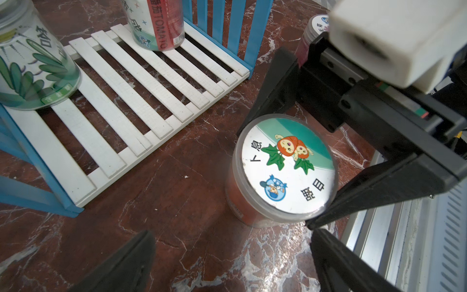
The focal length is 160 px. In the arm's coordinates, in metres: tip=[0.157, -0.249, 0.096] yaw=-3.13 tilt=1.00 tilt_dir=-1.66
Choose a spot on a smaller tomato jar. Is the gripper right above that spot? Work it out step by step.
Smaller tomato jar: at (282, 183)
Going straight down, the gripper lands at: (219, 241)
Error right in the picture ≈ 0.038 m
Error up in the picture ≈ 0.033 m
Picture right, in the arm's axes = (cos(yaw), sin(yaw)) = (cos(-3.13), sin(-3.13)) = (-1.000, -0.012)
Picture up, in the arm's axes = (-sin(yaw), cos(yaw)) = (0.012, -1.000)
Move = error right · picture right + error up · picture up = 0.038 · (-1.000, -0.012) + 0.033 · (0.012, -1.000) = (-0.038, -0.033) m
New position = tip + move = (0.157, -0.249) + (-0.038, -0.033) = (0.119, -0.282) m
Length of the move = √((-0.038)² + (-0.033)²) = 0.050 m
Lined up (within 0.02 m)? 0.050 ≥ 0.02, so no
